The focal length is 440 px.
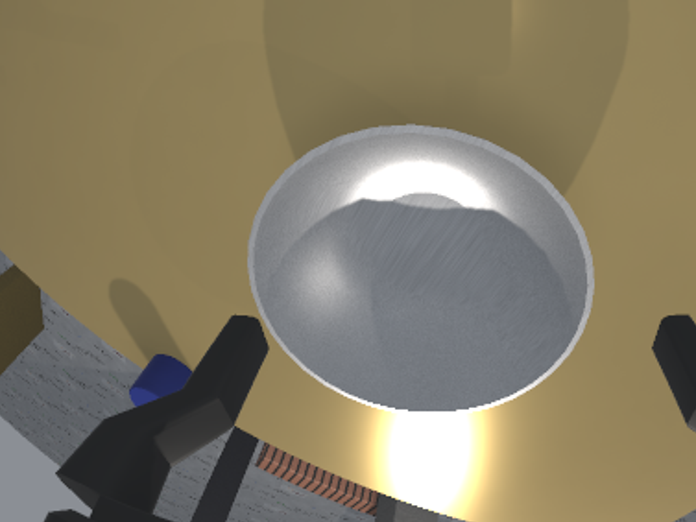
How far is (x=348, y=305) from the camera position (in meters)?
0.246

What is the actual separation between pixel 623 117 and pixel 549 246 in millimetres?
73

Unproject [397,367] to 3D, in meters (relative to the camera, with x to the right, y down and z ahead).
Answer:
(0.027, 0.061, 0.243)

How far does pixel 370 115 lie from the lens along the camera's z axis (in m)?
0.202

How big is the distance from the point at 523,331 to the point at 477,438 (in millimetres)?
141

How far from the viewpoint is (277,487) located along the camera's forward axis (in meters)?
2.064

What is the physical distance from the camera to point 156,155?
24.9 cm

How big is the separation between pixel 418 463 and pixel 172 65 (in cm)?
34.5

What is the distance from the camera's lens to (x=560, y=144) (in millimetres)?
184

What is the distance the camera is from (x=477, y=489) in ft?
1.159

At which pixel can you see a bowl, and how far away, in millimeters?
(420, 270), 236 millimeters

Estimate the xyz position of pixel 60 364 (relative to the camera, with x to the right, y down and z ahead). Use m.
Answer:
(-1.659, 0.593, 2.082)

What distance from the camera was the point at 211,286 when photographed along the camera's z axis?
291 millimetres

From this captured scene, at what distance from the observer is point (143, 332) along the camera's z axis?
34.4cm

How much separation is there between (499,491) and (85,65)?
0.469 m

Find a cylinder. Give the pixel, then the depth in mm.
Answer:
(159, 379), 326 mm
